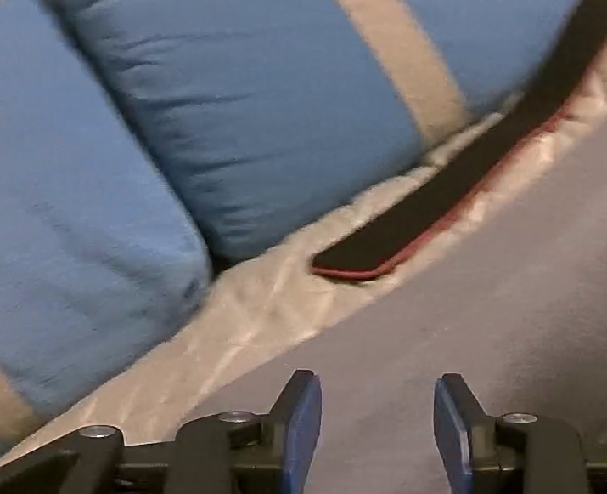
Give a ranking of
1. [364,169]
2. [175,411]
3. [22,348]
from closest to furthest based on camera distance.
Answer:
[175,411] < [22,348] < [364,169]

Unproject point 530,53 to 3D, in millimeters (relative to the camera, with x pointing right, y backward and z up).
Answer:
(180, -471, 156)

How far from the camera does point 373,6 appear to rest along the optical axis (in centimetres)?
45.1

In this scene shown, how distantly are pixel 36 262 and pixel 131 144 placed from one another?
0.368 ft

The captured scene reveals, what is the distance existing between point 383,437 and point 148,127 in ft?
1.032

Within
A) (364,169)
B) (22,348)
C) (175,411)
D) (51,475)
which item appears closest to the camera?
(51,475)

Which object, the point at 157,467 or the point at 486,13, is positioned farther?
the point at 486,13

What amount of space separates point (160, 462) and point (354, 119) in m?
0.382

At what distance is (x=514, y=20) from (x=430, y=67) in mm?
85

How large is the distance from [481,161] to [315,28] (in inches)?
6.17

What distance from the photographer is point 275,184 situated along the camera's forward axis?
455 mm

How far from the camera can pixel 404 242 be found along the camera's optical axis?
37.6 cm

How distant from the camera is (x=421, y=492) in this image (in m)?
0.202

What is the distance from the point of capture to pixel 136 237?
1.419ft

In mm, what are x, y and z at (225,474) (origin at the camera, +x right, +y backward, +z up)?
(-13, -93, -35)

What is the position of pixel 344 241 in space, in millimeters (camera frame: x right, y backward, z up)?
(26, -401, 3)

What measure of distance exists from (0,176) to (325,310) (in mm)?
253

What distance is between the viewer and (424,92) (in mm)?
461

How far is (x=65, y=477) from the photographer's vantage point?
0.091m

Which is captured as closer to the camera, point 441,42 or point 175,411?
point 175,411

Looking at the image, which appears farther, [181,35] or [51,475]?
[181,35]

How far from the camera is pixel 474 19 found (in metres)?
0.462

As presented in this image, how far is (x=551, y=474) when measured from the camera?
0.088 m
